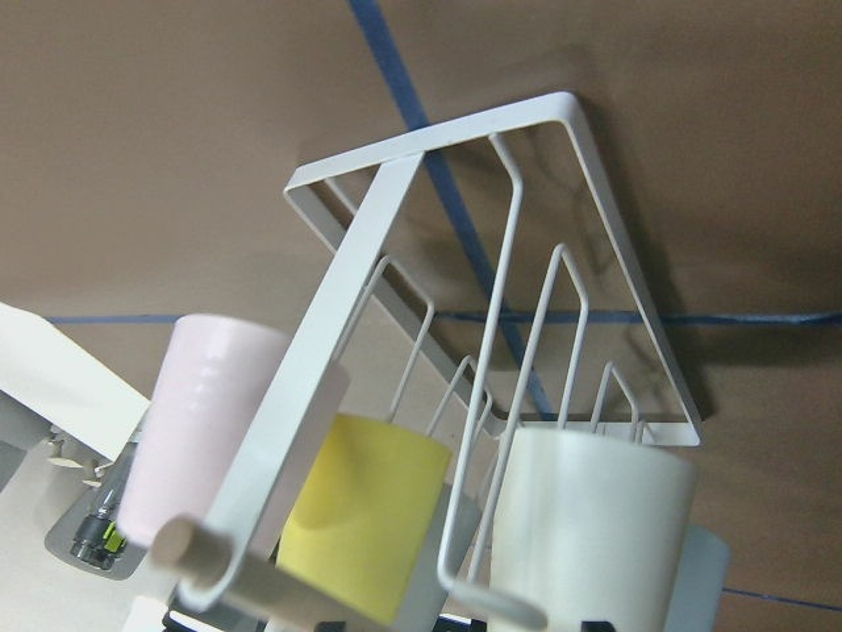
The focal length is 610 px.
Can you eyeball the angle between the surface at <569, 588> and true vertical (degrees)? 14
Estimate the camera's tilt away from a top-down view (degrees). 56
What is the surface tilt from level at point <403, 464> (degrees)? 77
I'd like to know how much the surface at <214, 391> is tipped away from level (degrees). 74
